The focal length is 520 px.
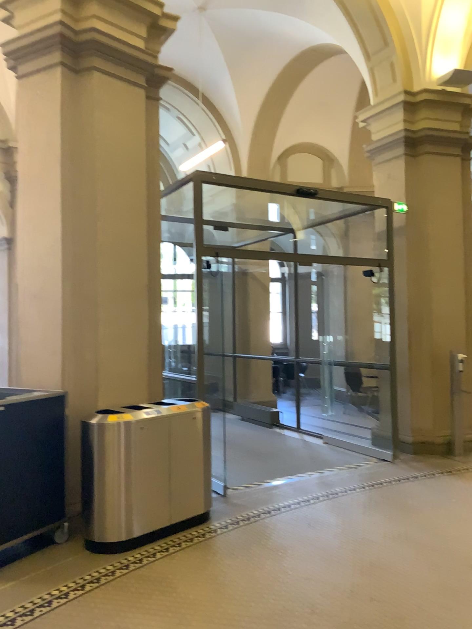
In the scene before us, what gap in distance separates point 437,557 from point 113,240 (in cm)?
361

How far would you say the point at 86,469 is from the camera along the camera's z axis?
4.45 m

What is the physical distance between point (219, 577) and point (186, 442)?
1192 mm

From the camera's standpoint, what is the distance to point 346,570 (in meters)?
3.53

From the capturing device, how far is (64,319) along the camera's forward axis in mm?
4453

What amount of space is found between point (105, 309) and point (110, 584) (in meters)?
2.19

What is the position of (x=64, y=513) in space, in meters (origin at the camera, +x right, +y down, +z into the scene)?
(-1.38, 1.66, 4.23)

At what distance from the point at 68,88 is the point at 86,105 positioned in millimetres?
201

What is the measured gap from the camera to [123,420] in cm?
399

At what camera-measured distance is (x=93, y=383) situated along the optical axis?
4496mm

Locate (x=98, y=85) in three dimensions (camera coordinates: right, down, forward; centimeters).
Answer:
(-123, -200, 473)

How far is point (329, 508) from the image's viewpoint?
4.73 metres

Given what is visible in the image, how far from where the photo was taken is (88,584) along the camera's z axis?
342 cm

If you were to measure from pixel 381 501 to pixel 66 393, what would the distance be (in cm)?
305

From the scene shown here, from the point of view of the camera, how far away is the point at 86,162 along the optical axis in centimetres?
455

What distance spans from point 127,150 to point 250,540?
3.53m

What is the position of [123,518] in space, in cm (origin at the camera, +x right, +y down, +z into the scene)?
(-85, 159, 396)

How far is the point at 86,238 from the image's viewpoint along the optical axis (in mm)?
4500
